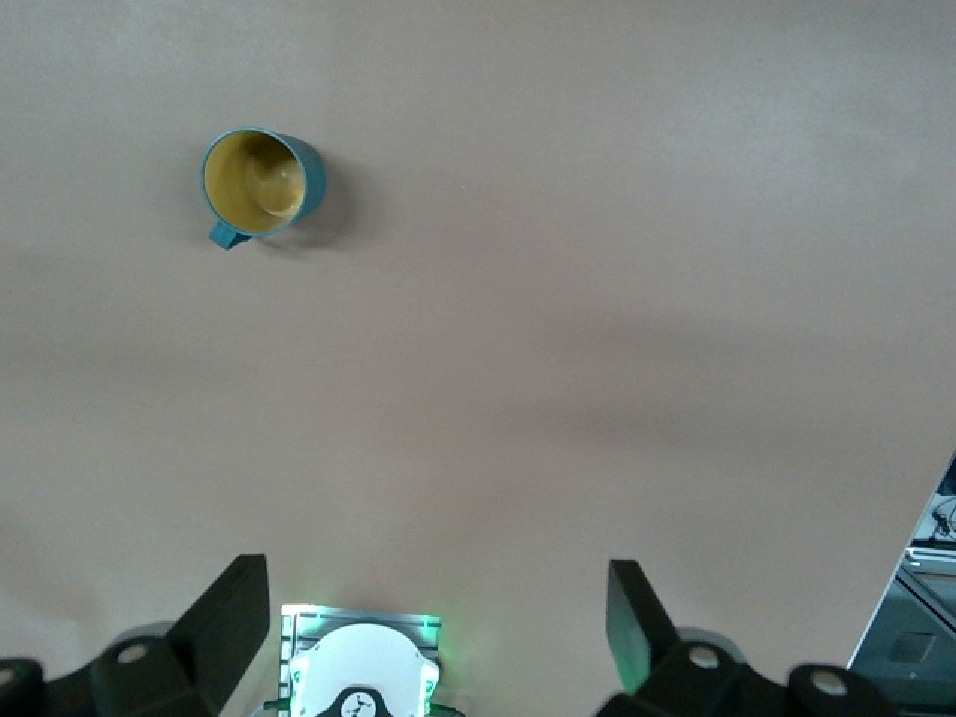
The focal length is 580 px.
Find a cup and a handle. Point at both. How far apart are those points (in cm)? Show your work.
Cup: at (263, 178), depth ≈ 53.1 cm
Handle: at (224, 235), depth ≈ 48.5 cm
Gap across the image ≈ 6.4 cm
Depth gap = 53.1 − 48.5 = 4.6 cm
Total distance = √(gap across the image² + depth gap²) = √(6.4² + 4.6²) = 7.9 cm
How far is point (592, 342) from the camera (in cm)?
60.8
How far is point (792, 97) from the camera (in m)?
0.54
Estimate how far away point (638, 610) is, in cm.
12.1
